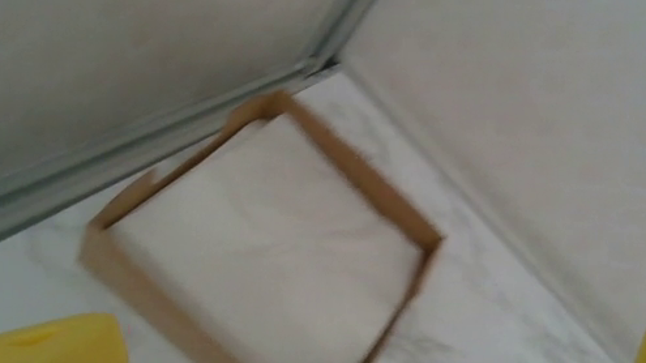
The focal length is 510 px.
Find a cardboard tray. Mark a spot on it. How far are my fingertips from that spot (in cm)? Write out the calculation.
Where the fingertips would meet: pixel (381, 345), depth ≈ 9.5 cm
Cardboard tray: pixel (105, 256), depth ≈ 31.8 cm
Forward = object depth − fingertip depth = 31.8 − 9.5 = 22.3 cm
Right of the fingertips ≈ -17.1 cm
Down from the fingertips ≈ 1.5 cm
Total distance = √(forward² + right² + down²) = √(22.3² + (-17.1)² + 1.5²) = 28.1 cm
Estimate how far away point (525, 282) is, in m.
0.582
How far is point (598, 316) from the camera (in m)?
0.608
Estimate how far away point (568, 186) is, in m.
0.562
